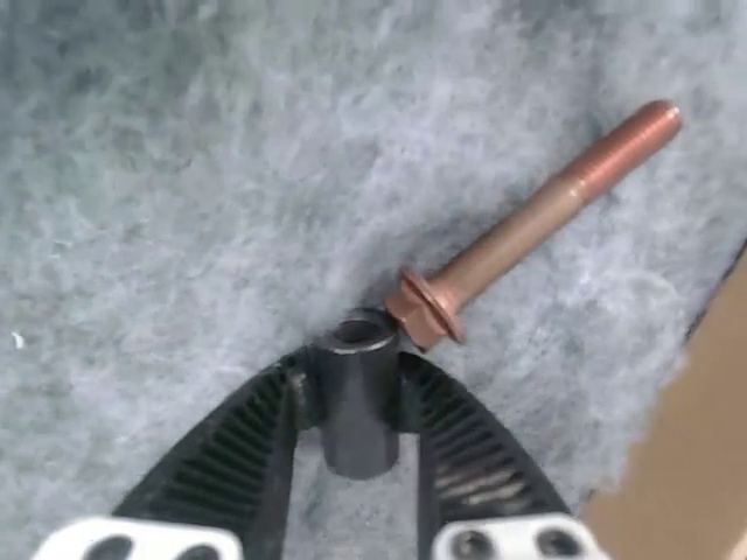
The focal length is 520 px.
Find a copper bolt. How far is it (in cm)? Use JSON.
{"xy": [426, 306], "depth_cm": 12.2}
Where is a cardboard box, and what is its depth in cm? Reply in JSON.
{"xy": [678, 508], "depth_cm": 13.7}
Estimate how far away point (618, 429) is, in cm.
16.0
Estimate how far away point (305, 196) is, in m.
0.115
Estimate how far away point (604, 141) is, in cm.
13.0
